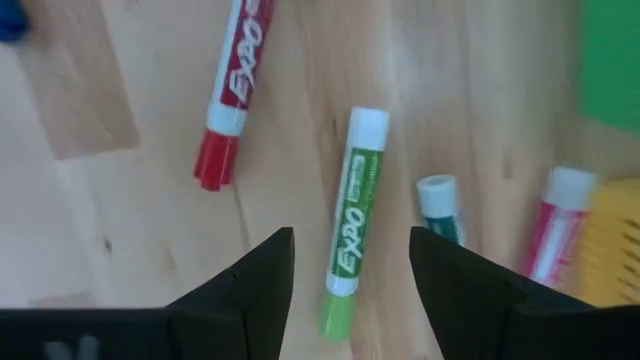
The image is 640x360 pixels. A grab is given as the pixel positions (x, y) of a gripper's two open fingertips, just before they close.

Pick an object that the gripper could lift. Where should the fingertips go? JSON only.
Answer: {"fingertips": [[398, 218], [477, 200]]}

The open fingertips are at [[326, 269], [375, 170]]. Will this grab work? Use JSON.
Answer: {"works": false, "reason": "too_narrow"}

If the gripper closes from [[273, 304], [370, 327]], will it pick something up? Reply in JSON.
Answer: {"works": false, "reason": "off_balance"}

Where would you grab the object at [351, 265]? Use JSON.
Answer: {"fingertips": [[311, 221], [386, 232]]}

